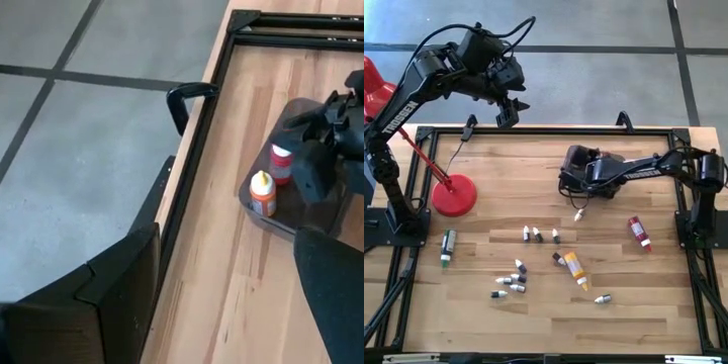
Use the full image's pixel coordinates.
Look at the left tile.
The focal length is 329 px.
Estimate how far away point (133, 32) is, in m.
2.066
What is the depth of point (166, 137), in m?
1.666
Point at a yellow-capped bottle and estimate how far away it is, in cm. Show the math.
Pixel: (263, 192)
Edge pixels: (250, 193), (275, 193)
Size in the image = 275 − 250 = 25 px
Physical size ≈ 3.4 cm
Depth = focal length × physical size ÷ size in the image = 329 × 3.4 ÷ 25 = 44.7 cm
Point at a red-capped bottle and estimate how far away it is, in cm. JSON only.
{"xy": [282, 161], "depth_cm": 46.0}
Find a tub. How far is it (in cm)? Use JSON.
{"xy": [284, 218], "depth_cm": 47.9}
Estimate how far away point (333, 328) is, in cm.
8.2
